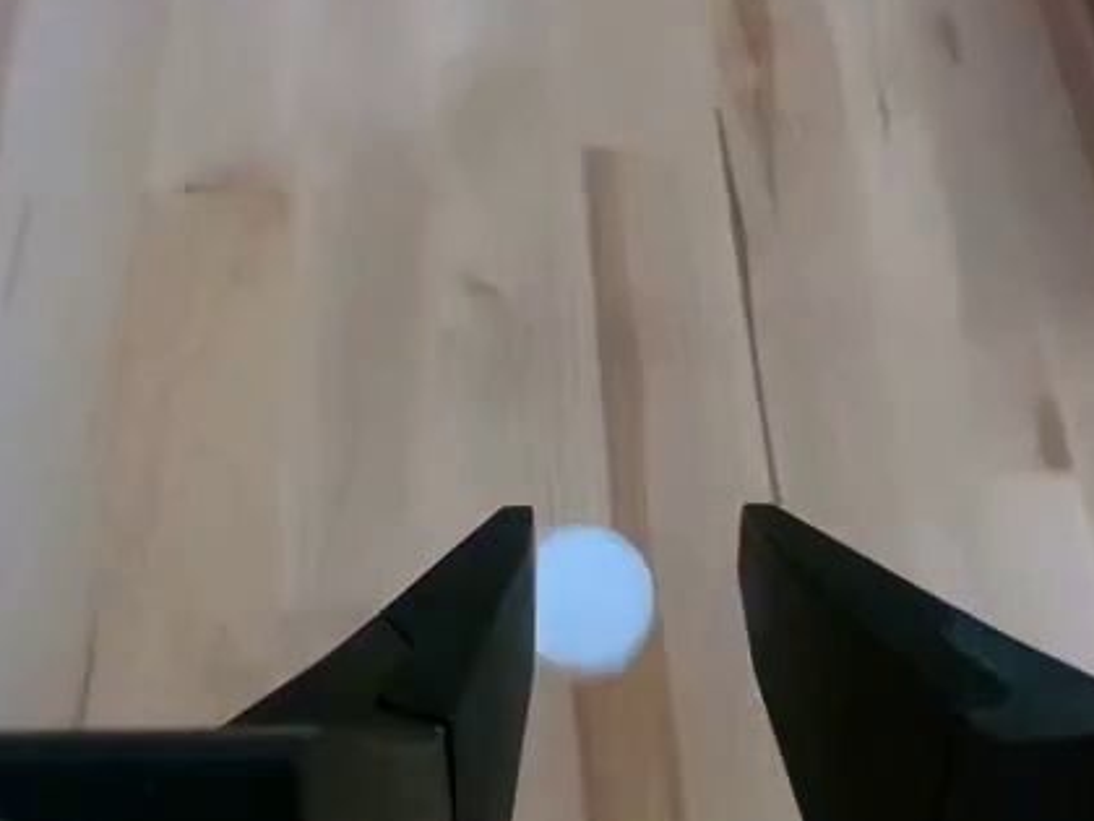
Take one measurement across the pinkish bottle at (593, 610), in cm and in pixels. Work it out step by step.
Actual size ~ 2.7 cm
Opposite edges: (593, 527), (593, 676)
Apparent size = 676 - 527 = 149 px
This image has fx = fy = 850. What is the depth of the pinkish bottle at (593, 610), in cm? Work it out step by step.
Depth = focal length * actual size / apparent size = 850 * 2.7 / 149 = 15.4 cm
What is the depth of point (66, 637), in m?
0.207
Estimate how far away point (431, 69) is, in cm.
27.1
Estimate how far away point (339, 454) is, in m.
0.227
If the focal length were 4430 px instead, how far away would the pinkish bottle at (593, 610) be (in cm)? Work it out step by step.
Depth = focal length * actual size / apparent size = 4430 * 2.7 / 149 = 80.3 cm
